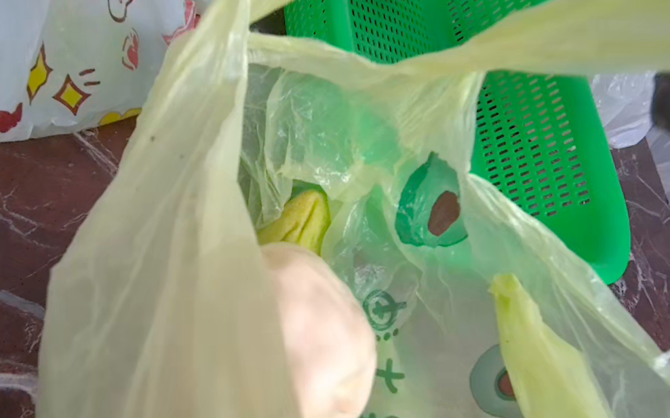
(1) Find the distance between point (70, 32) and the camera. Answer in cm. No need to be exact. Number only.
Solution: 20
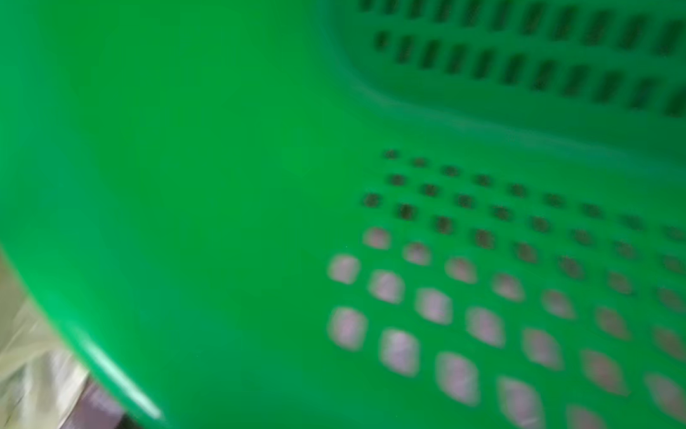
(2) Find the distance between point (117, 415) and the camera. Answer in cm. No need to be exact. Number only.
Solution: 19
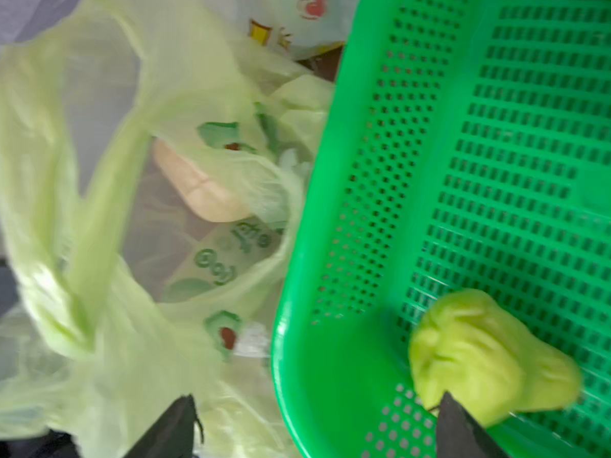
(3) Find the distance between point (472, 449) and the camera. Answer in cm. No need to be exact. Number only.
Solution: 7
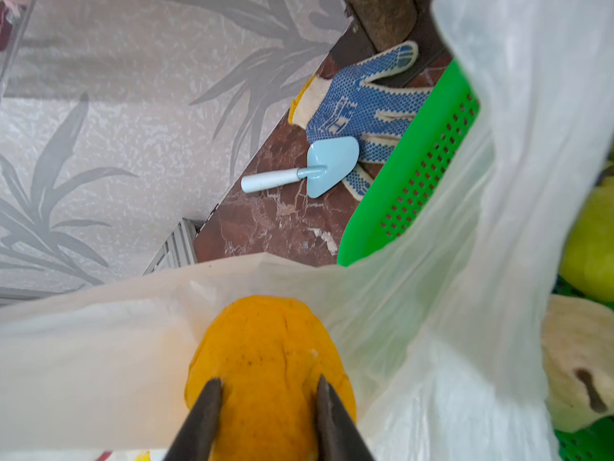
(4) Find the distance between point (588, 364) and the camera. Answer in cm. No need to be exact. Number only.
Solution: 15
